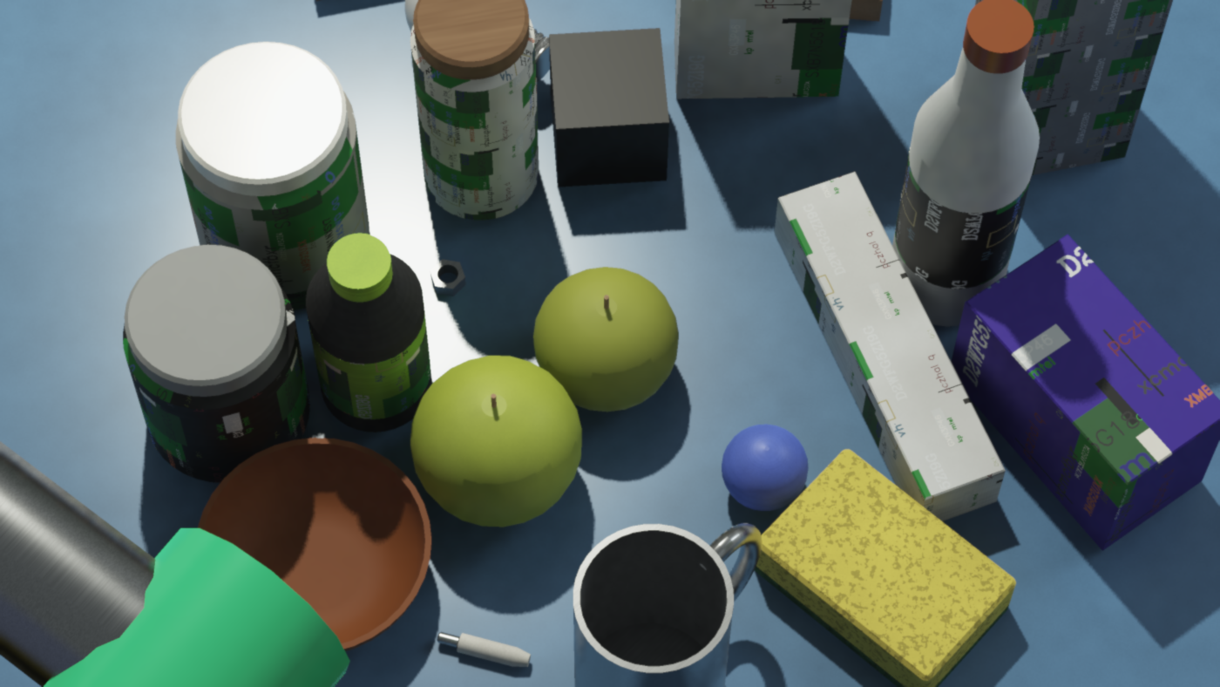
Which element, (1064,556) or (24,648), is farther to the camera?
(1064,556)

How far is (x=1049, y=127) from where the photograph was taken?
151.2 cm

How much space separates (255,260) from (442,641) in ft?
0.67

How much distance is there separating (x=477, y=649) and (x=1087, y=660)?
29.6 centimetres

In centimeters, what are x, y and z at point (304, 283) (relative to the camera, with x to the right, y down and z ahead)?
(-15.4, -3.0, 148.6)

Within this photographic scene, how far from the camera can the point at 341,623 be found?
1427 mm

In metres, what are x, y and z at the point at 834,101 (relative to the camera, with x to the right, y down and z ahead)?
(0.120, -0.130, 1.574)

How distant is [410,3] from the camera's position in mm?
1553

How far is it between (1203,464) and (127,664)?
61.9 cm

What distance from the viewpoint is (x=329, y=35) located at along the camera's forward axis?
5.225 feet

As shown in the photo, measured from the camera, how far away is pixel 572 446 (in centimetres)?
141.8

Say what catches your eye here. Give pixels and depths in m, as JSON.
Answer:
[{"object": "bottle", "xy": [369, 335], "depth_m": 1.400}]

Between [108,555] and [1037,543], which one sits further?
[1037,543]

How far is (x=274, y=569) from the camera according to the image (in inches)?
56.75

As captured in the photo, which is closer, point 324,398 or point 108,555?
point 108,555

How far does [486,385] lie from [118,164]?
0.27 m

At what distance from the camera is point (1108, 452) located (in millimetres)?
1391

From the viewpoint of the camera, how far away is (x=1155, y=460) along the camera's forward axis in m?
1.39
